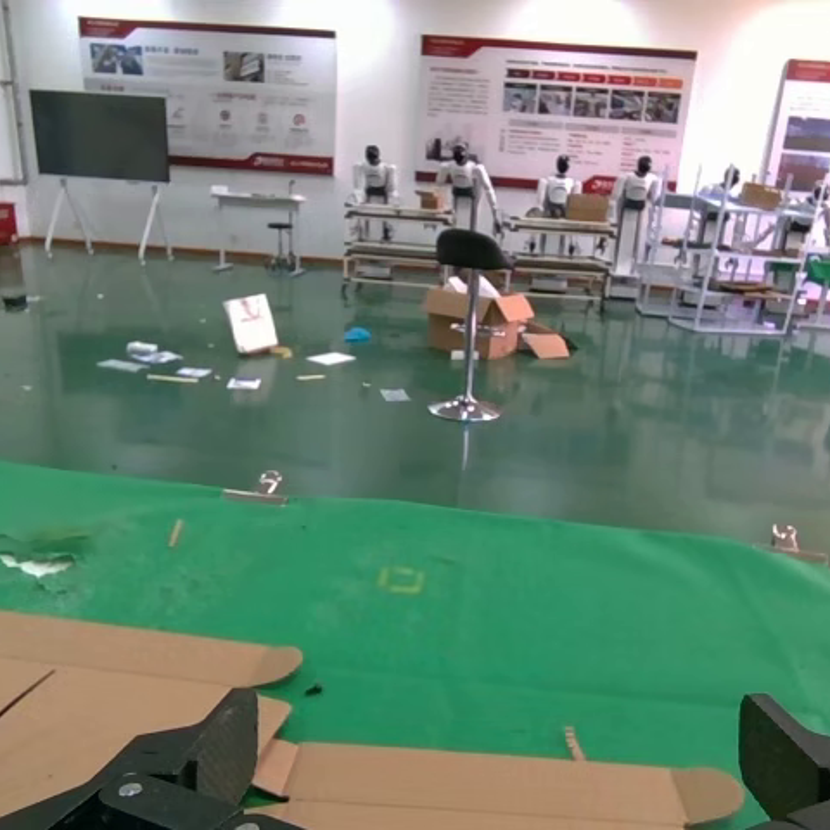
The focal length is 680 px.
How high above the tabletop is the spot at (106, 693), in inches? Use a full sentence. The spot at (106, 693) is 0 inches above the tabletop.
